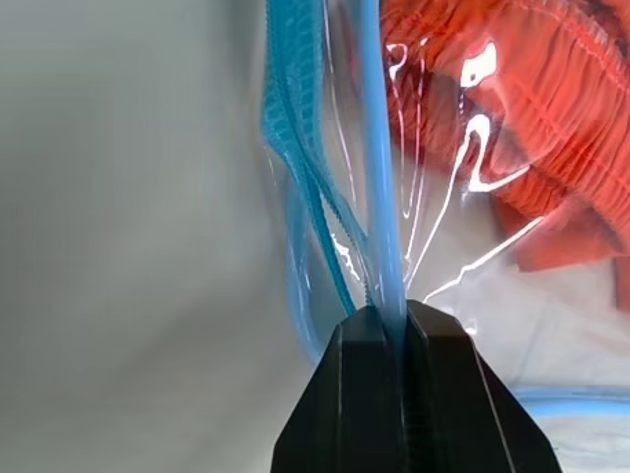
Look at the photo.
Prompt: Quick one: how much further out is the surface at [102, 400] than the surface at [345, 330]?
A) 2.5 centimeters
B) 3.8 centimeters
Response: A

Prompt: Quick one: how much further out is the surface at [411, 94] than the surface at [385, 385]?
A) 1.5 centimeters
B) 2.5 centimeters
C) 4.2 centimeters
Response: C

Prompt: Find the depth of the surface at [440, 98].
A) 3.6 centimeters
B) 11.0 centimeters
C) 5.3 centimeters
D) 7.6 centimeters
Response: B

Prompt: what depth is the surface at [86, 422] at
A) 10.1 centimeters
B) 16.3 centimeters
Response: A

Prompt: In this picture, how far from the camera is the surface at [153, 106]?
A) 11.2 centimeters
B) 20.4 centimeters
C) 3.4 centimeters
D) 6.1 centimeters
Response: A

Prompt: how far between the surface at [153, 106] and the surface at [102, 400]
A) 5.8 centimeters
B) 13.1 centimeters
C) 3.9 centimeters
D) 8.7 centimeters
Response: A

